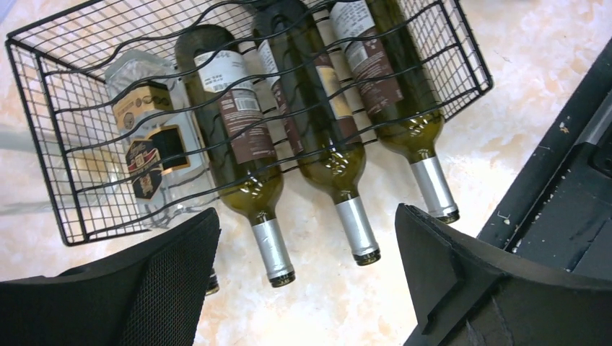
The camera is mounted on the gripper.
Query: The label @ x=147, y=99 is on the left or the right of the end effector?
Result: Left
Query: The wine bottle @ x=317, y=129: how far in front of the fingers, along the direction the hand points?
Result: 15.5 cm
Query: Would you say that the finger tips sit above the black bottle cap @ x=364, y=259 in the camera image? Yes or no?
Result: Yes
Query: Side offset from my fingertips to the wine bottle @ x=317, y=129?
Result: Right: 0.7 cm
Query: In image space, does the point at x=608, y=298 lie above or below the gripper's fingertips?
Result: Below
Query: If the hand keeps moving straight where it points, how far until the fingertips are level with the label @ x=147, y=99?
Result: 19.3 cm
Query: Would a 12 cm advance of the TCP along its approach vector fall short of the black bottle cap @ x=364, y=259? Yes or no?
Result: No
